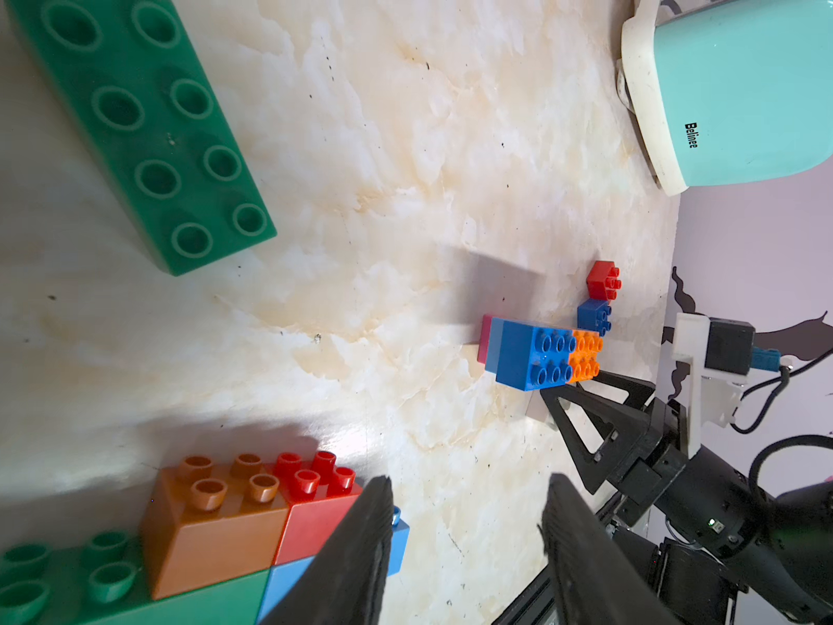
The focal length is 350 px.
To bring the small blue brick at (535,348) to the long green brick at (112,50), is the motion to the right or to the left in the image?
a) right b) left
Answer: b
If someone dragged the small blue brick at (535,348) to the long green brick at (112,50), would that drag bring the object closer to the camera or farther from it?
a) farther b) closer
Answer: b
Relative to the photo, should the long green brick at (112,50) be pushed down or up so it arrives at the small blue brick at (535,348)?
a) up b) down
Answer: b
